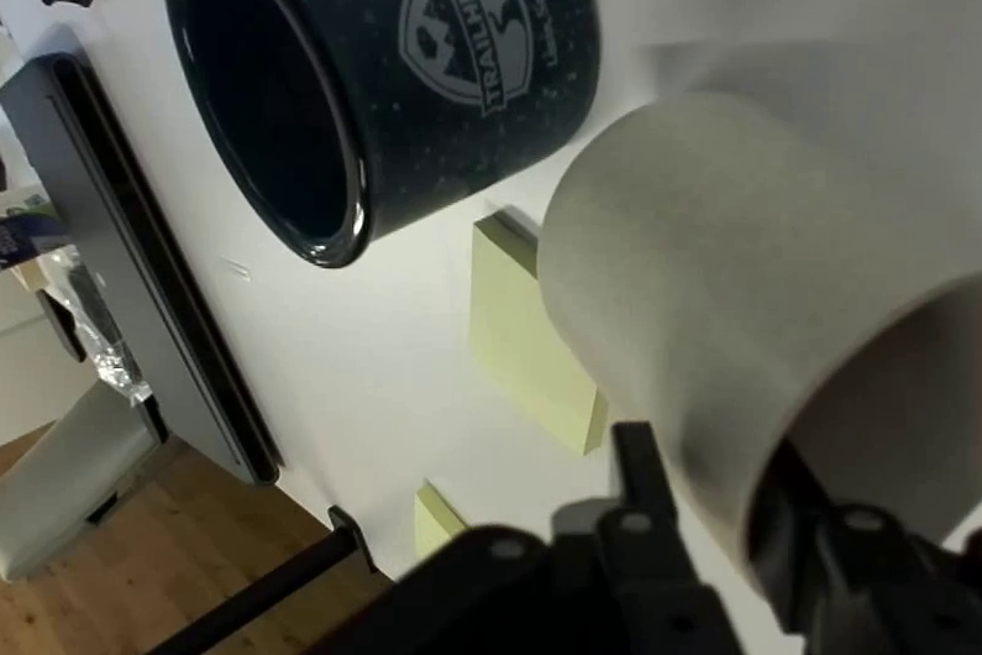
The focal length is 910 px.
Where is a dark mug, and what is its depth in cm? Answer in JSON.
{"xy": [397, 73], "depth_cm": 23.4}
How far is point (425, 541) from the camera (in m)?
0.628
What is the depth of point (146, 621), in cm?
263.6
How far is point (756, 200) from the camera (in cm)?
16.5
